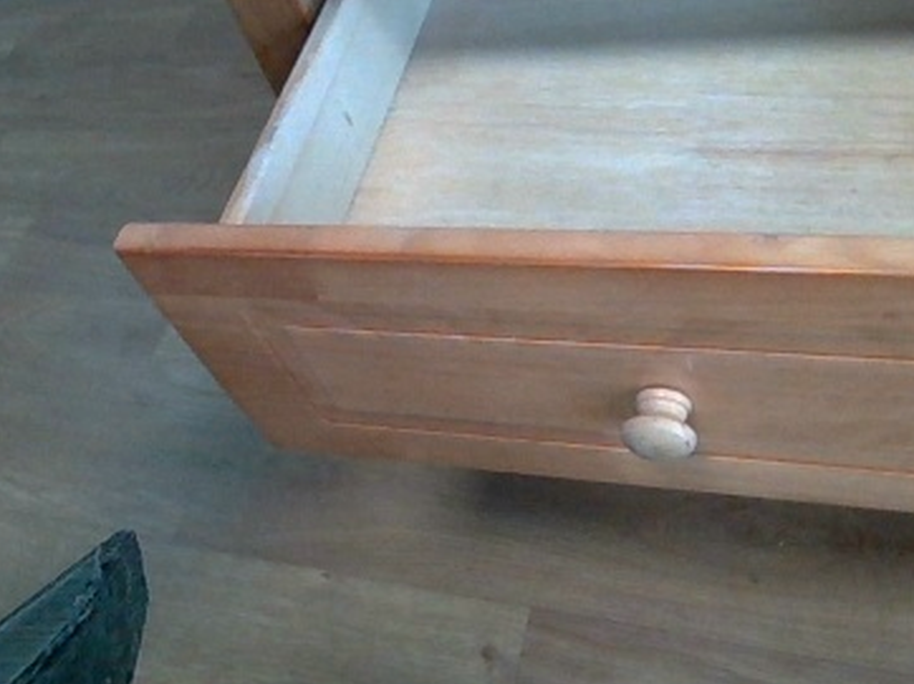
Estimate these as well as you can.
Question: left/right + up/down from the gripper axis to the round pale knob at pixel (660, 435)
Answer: Right 5.7 cm, down 12.0 cm.

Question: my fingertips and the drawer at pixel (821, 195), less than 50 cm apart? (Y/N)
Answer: Y.

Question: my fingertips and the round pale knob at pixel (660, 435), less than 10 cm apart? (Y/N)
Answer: N.

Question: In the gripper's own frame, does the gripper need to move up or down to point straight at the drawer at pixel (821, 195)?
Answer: Down.

